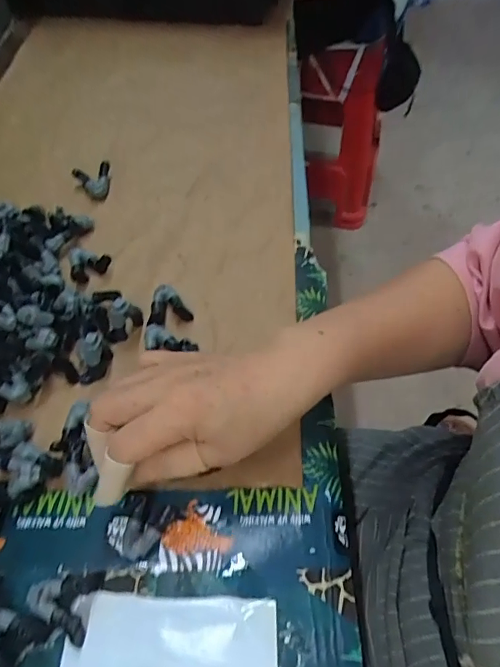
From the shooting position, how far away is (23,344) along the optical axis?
37.7 centimetres

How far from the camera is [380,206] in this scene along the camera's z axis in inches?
63.58

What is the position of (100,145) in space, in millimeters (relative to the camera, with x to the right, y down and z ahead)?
(-176, -221, 568)

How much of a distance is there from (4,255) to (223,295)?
0.617ft

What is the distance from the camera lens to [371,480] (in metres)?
0.453

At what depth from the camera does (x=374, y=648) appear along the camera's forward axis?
34.0cm

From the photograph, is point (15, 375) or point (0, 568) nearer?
point (0, 568)

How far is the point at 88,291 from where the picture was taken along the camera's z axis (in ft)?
1.422

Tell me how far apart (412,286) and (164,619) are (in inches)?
10.52

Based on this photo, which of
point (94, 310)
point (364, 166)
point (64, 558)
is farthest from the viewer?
point (364, 166)

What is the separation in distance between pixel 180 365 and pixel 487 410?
17.4cm

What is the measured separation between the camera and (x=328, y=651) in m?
0.270

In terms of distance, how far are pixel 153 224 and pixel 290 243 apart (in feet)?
0.450

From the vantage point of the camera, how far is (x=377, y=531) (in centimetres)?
39.3

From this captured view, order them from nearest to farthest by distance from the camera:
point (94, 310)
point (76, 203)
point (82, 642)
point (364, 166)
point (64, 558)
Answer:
point (82, 642), point (64, 558), point (94, 310), point (76, 203), point (364, 166)

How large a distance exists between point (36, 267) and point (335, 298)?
1158 millimetres

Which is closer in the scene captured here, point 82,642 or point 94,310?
point 82,642

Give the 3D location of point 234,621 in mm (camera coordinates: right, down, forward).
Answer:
(-9, 167, 279)

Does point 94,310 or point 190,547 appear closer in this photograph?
point 190,547

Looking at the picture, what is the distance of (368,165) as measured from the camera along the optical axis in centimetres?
144.7

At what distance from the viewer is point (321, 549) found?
0.302m

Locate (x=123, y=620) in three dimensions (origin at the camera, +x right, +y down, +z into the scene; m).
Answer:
(-0.074, 0.168, 0.283)

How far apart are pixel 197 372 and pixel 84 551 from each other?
5.53 inches
